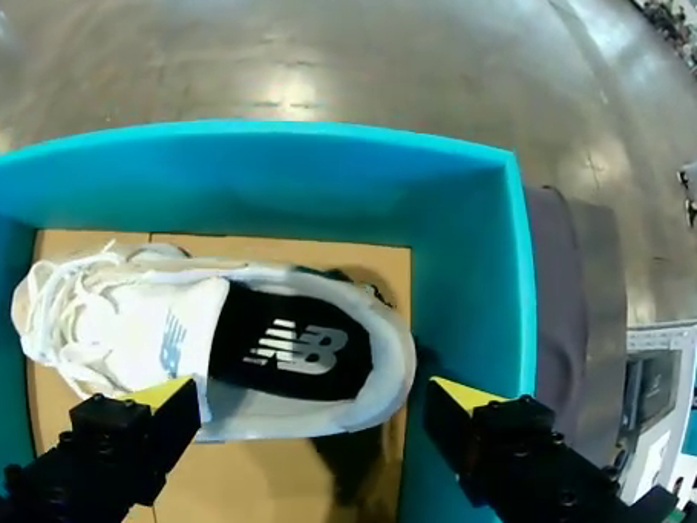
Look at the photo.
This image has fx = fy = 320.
[INFO] the spot at (77, 361) depth (from camera): 11.6 cm.
[INFO] farther-by the spot at (380, 473) vs the spot at (503, 394): 9.8 cm.
[INFO] measured depth of the spot at (239, 266): 13.8 cm.
[INFO] 3D distance between the spot at (388, 336) and the spot at (458, 106): 145.7 cm.
[INFO] depth reading for the spot at (458, 106): 128.3 cm.
[INFO] Euclidean the spot at (77, 361)–the spot at (380, 473): 23.0 cm.
[INFO] nearer the camera, the spot at (388, 336) or the spot at (438, 6): The spot at (388, 336).
